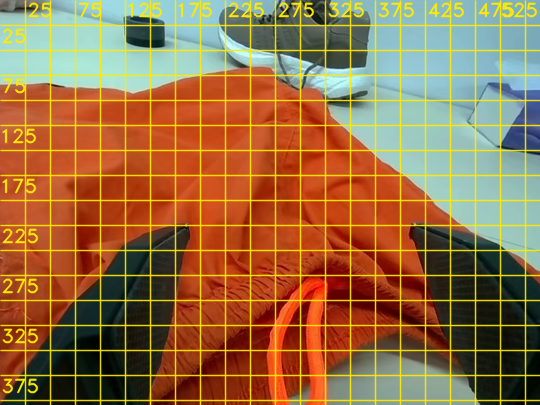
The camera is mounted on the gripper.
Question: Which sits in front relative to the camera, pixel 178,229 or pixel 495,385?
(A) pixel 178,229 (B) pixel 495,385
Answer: B

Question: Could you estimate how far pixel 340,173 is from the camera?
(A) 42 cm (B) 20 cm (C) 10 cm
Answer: B

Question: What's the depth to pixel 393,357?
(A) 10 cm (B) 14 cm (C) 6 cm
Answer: B

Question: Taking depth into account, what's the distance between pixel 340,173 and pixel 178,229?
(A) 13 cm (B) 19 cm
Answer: A

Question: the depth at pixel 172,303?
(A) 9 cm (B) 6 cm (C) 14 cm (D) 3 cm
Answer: A

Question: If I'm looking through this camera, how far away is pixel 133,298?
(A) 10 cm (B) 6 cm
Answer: B

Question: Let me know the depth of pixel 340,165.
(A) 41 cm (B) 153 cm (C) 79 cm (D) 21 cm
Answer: D

